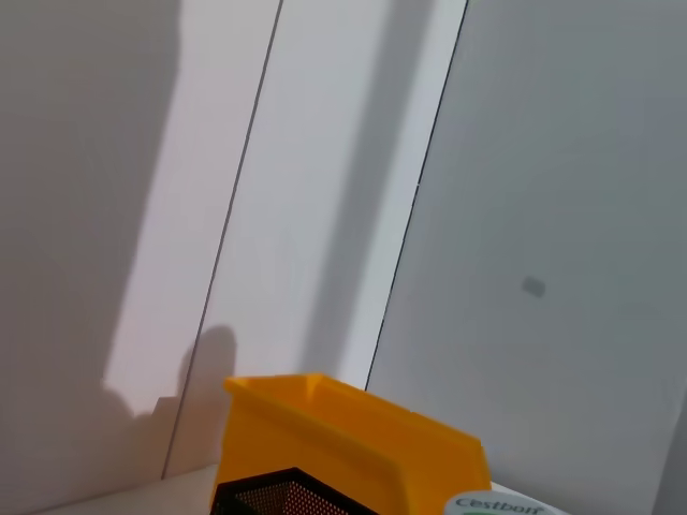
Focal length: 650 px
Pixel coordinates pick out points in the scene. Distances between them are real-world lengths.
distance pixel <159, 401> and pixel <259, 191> 219 millimetres
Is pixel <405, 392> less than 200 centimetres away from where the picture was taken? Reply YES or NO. YES
